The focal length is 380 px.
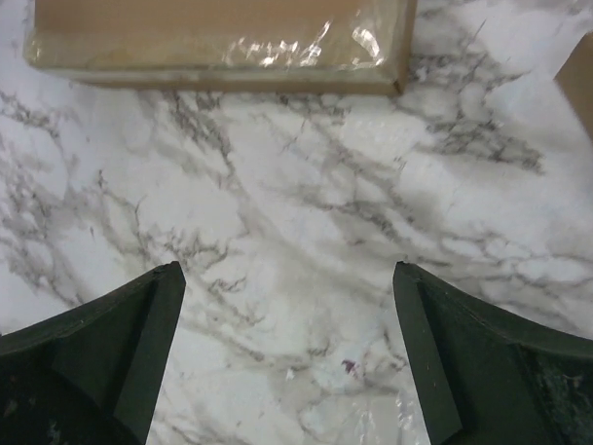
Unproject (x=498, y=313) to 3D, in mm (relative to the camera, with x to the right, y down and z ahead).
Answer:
(49, 22, 91)

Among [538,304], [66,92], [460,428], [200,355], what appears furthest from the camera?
[66,92]

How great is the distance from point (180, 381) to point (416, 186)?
0.24 meters

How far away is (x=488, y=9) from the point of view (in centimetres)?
22.0

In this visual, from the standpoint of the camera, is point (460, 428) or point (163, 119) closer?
point (460, 428)

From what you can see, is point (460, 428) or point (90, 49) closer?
point (460, 428)

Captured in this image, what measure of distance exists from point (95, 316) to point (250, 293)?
0.20 metres

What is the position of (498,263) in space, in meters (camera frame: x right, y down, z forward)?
(0.120, 0.024, 0.224)

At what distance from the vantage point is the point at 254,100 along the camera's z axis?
278mm

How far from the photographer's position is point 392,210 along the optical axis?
0.25 metres

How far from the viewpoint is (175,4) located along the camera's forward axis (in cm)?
22.9

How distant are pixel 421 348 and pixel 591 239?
0.516ft

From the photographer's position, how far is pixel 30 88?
14.64 inches

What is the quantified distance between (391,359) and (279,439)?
4.33 inches

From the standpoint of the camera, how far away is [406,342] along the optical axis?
0.13 metres

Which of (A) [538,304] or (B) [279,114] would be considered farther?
(B) [279,114]

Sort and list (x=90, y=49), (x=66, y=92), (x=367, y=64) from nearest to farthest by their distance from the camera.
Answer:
(x=367, y=64)
(x=90, y=49)
(x=66, y=92)

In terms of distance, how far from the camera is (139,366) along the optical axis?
112 mm

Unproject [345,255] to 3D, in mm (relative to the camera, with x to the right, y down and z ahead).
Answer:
(33, 22, 259)

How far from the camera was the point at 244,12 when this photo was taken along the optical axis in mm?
212

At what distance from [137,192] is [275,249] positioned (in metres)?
0.14

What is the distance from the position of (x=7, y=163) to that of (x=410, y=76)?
0.40m

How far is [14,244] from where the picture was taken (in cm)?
39.2
